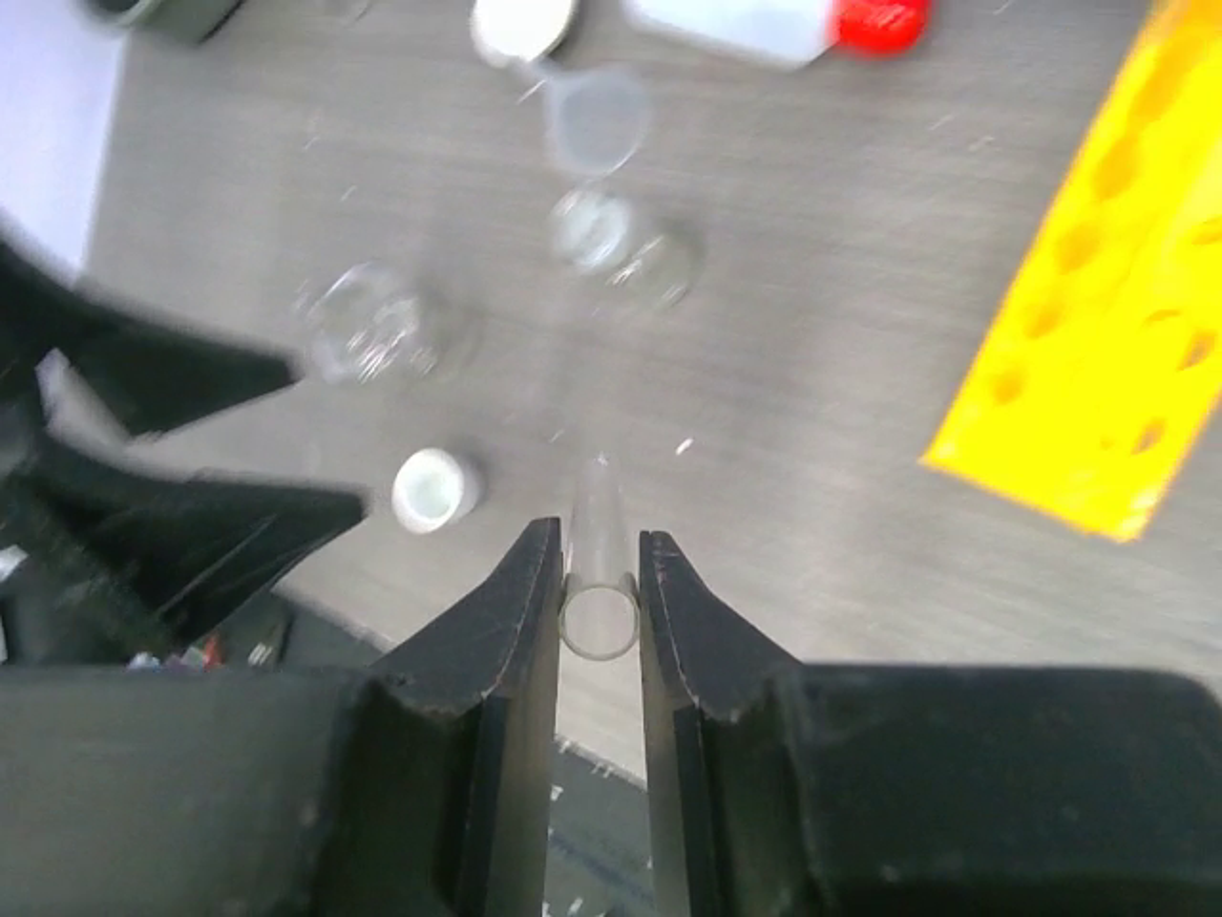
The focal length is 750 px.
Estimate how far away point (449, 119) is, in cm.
48.5
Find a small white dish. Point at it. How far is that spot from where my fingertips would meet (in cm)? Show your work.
Where the fingertips would meet: pixel (599, 548), depth: about 14.9 cm
Small white dish: pixel (440, 486), depth: about 45.7 cm
Forward = object depth - fingertip depth = 45.7 - 14.9 = 30.8 cm
Right of the fingertips: about -10.3 cm
Down from the fingertips: about -0.1 cm
Straight-line distance = sqrt(forward^2 + right^2 + down^2) = sqrt(30.8^2 + (-10.3)^2 + (-0.1)^2) = 32.5 cm
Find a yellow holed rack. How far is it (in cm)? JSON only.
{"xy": [1093, 386], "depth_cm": 25.4}
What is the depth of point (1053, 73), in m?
0.338
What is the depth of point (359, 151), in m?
0.518
